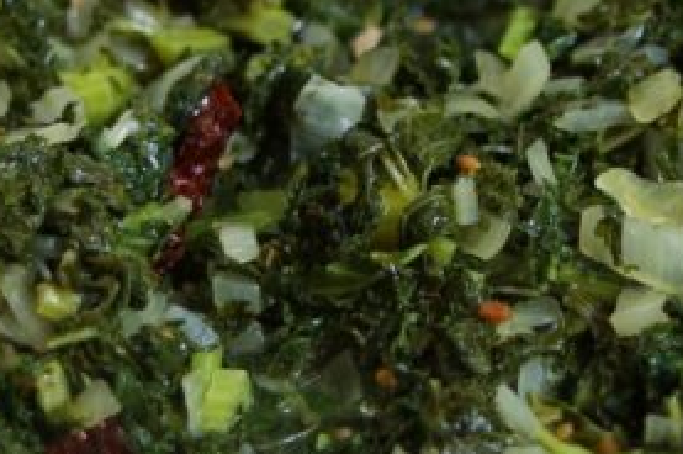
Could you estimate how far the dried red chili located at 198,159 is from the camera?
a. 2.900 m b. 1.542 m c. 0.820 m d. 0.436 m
d. 0.436 m

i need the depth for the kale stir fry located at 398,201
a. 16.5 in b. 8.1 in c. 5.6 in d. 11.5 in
a. 16.5 in

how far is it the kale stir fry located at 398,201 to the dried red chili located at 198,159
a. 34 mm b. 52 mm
a. 34 mm

